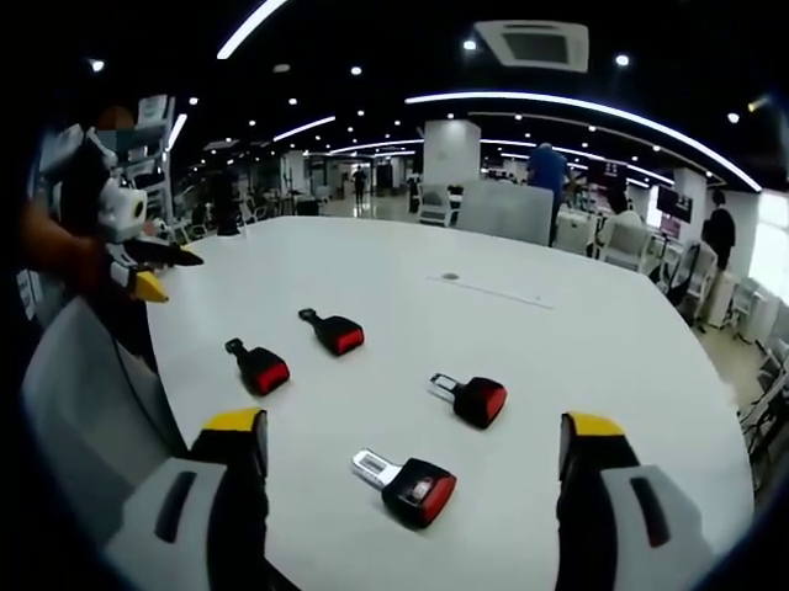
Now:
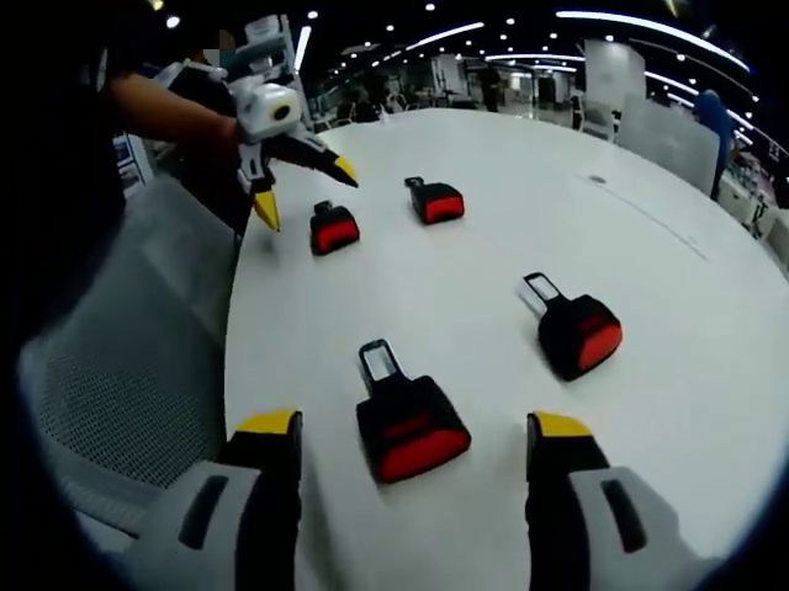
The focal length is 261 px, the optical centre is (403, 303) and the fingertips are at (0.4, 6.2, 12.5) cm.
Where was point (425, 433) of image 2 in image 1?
[433, 485]
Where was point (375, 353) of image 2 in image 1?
[364, 459]
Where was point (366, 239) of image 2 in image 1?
[294, 376]
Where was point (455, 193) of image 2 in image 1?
[355, 326]
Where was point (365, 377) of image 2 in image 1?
[366, 477]
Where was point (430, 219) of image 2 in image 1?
[341, 352]
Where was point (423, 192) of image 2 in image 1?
[324, 326]
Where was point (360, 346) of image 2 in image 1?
[350, 458]
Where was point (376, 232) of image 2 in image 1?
[299, 368]
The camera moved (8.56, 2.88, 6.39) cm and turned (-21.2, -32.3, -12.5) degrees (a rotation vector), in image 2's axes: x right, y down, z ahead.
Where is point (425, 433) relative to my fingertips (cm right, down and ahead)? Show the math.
In image 1: (433, 485)
Lens distortion: too large to triangulate
Depth ≈ 10.7 cm
Right of the camera ≈ 1.0 cm
Down from the camera ≈ 5.9 cm
Offset = (right, down, depth) − fingertips = (1.0, 5.9, 10.7) − (0.4, 6.2, 12.5) = (0.6, -0.3, -1.8) cm
Between the fingers? yes
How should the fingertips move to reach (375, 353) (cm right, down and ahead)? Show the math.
In image 1: (364, 459)
Lens distortion: too large to triangulate
Depth ≈ 17.6 cm
Right of the camera = (x − centre x) × depth / focal length = (375 − 403) × 17.6 / 261 = -1.9 cm
Down from the camera = (y − centre y) × depth / focal length = (353 − 303) × 17.6 / 261 = 3.4 cm
Offset = (right, down, depth) − fingertips = (-1.9, 3.4, 17.6) − (0.4, 6.2, 12.5) = (-2.3, -2.8, 5.1) cm
Between the fingers? no
